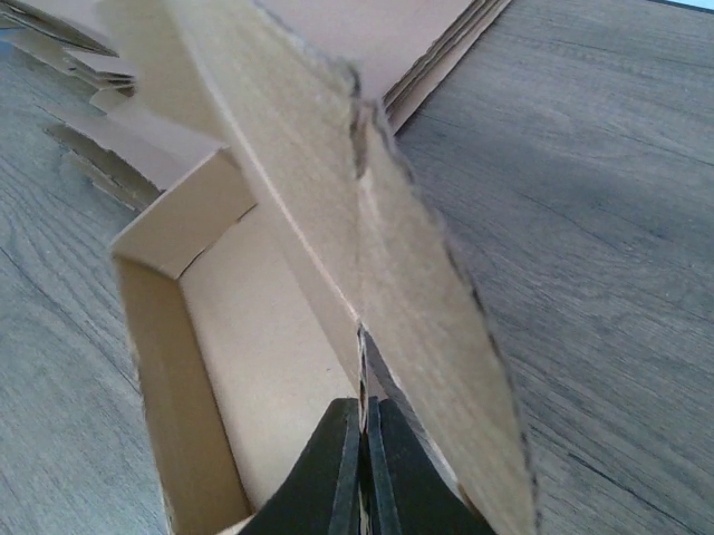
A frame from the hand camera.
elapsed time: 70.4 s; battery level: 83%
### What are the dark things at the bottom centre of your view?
They are the black fingers of my gripper.

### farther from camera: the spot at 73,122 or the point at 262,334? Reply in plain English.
Between the spot at 73,122 and the point at 262,334, the object deeper in the scene is the spot at 73,122.

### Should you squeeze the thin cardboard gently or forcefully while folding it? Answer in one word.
Gently

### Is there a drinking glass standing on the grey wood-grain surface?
No, there isn't.

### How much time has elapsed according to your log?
70.4 s

